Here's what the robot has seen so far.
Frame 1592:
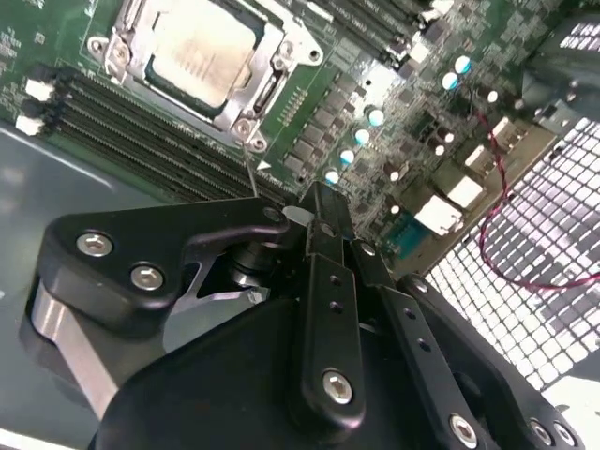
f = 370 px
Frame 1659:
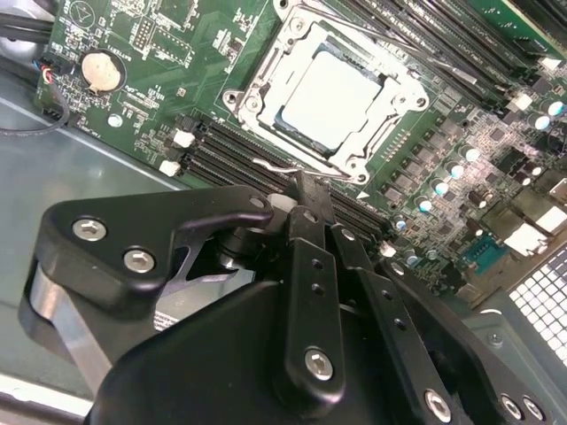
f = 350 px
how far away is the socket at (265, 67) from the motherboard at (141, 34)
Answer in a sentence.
Going straight from the motherboard at (141, 34) to the socket at (265, 67) covers 2.7 inches.
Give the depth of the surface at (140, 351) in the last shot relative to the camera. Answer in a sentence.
The range from the camera to the surface at (140, 351) in the last shot is 2.4 inches.
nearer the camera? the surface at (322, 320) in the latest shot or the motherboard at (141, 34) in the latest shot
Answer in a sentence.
Comparing how far the surface at (322, 320) in the latest shot and the motherboard at (141, 34) in the latest shot are from the camera, the nearer is the surface at (322, 320) in the latest shot.
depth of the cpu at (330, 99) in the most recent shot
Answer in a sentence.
The cpu at (330, 99) in the most recent shot lies at roughly 7.7 inches from the camera.
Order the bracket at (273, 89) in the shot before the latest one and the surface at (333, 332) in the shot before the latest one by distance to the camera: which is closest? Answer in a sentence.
From the camera's viewpoint, the closer of the bracket at (273, 89) in the shot before the latest one and the surface at (333, 332) in the shot before the latest one is the surface at (333, 332) in the shot before the latest one.
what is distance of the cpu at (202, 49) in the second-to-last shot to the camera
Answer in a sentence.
As far as I can tell, the cpu at (202, 49) in the second-to-last shot is 7.2 inches from the camera.
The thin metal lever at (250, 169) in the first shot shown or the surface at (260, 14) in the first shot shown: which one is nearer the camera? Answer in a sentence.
Looking at the thin metal lever at (250, 169) in the first shot shown and the surface at (260, 14) in the first shot shown, the camera sits closer to the surface at (260, 14) in the first shot shown.
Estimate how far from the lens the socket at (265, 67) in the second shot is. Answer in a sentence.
From the lens, the socket at (265, 67) in the second shot is about 7.5 inches away.
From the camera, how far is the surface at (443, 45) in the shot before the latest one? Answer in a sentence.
The camera sees the surface at (443, 45) in the shot before the latest one at a depth of 7.5 inches.
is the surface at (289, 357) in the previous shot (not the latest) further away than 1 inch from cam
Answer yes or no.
Yes
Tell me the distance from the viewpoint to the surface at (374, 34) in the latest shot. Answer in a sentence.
Relative to the camera, the surface at (374, 34) in the latest shot sits at a depth of 7.3 inches.
